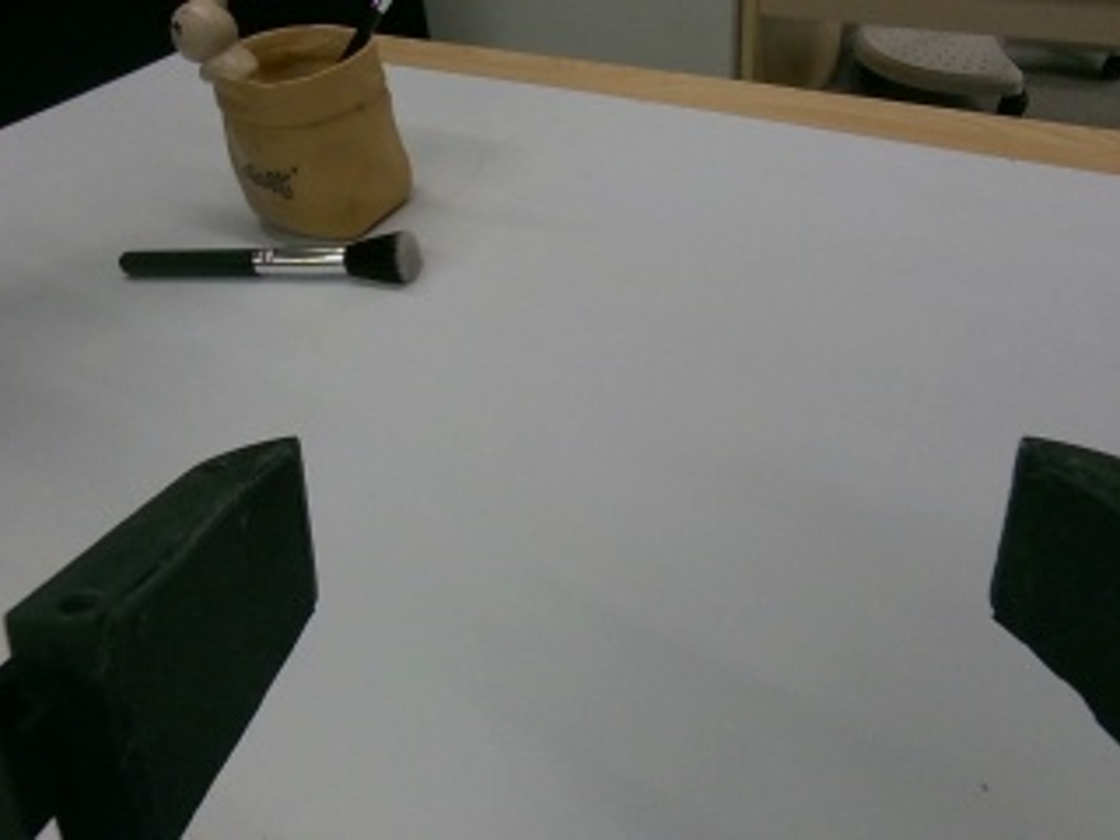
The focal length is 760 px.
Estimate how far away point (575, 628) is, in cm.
20.7
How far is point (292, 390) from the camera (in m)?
0.29
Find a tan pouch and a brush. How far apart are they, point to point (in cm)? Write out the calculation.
Tan pouch: at (320, 155), depth ≈ 33.4 cm
Brush: at (379, 257), depth ≈ 32.7 cm
Gap in the image plane ≈ 5.4 cm
Depth gap = 33.4 − 32.7 = 0.7 cm
Straight-line distance = √(gap in the image plane² + depth gap²) = √(5.4² + 0.7²) = 5.4 cm
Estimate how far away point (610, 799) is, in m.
0.17
